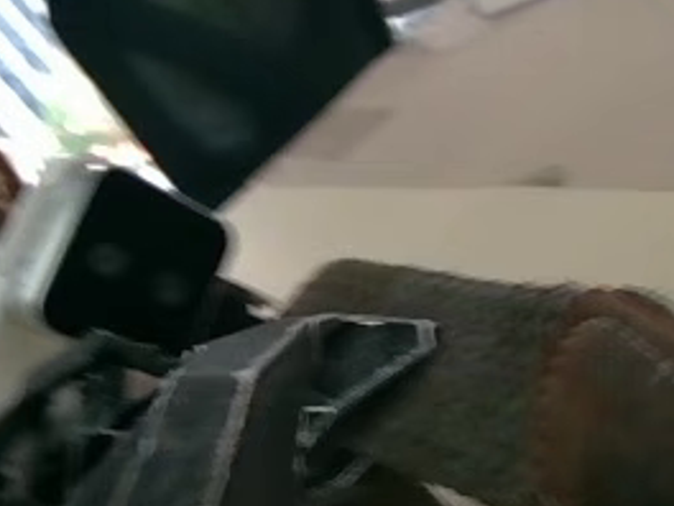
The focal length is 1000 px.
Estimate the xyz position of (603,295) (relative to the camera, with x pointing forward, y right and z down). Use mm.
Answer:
(114, 31, 5)

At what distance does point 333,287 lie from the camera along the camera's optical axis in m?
0.196

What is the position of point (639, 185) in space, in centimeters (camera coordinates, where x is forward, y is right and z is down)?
(41.8, 13.0, -2.8)

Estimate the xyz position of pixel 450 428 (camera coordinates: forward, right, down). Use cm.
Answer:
(12.7, 1.5, 2.2)

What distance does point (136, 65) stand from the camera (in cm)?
114.8

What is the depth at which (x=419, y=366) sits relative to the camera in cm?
13.6

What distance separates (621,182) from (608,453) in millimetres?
343

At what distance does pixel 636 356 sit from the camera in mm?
105

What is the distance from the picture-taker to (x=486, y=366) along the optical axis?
0.127 metres

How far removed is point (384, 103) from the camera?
75.8cm

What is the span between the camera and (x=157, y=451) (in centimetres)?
7.5

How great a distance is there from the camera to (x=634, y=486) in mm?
102

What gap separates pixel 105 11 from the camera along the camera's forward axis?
1.124 meters

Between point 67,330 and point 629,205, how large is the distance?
0.262 m
